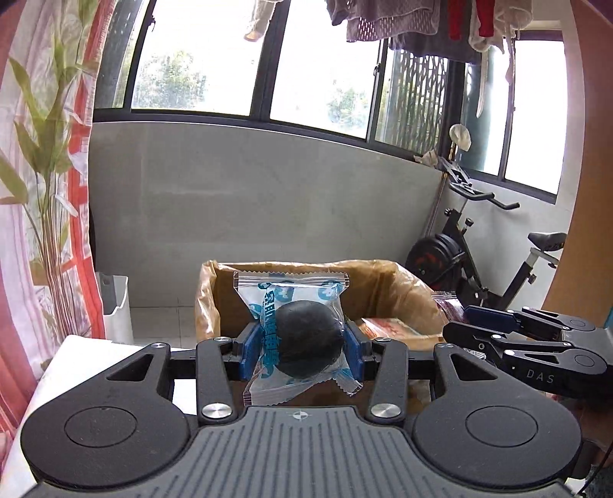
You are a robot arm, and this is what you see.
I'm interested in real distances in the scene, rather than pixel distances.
| spatial distance the spot at pixel (94, 69) to the spot at pixel (172, 158) | 78 cm |
| farther one between the spot at pixel (482, 76) and the spot at pixel (94, 69) | The spot at pixel (482, 76) |
| deeper object, the spot at pixel (69, 352) vs the spot at pixel (336, 43) | The spot at pixel (336, 43) |
